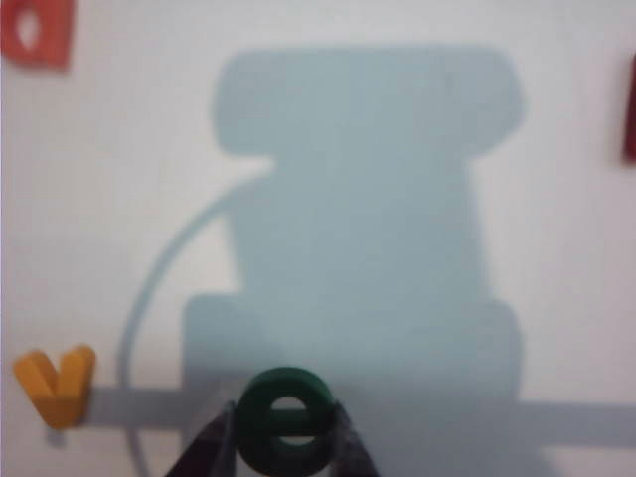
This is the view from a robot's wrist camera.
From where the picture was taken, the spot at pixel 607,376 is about 5.0 inches away.
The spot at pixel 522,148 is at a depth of 4.8 inches.
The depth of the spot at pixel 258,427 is 3.7 inches.
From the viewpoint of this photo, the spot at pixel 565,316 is 4.9 inches away.
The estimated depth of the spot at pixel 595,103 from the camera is 4.7 inches.
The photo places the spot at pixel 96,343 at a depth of 5.3 inches.
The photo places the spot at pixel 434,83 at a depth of 4.8 inches.
